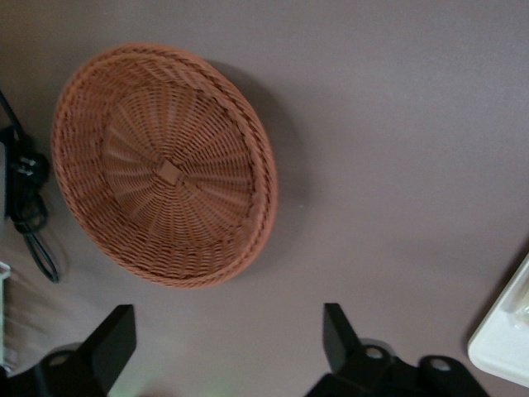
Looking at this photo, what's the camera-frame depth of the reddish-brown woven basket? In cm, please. 40.6cm.
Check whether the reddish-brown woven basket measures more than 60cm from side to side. No.
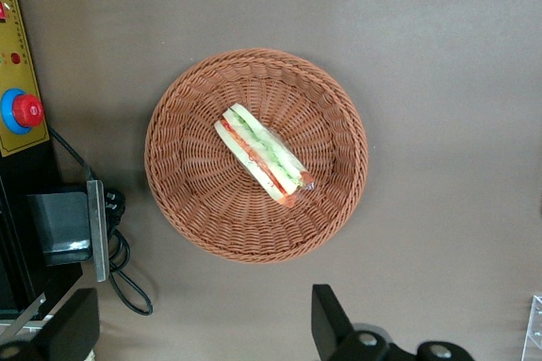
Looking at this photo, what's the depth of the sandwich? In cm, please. 43.8cm.
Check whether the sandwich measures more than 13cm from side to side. No.
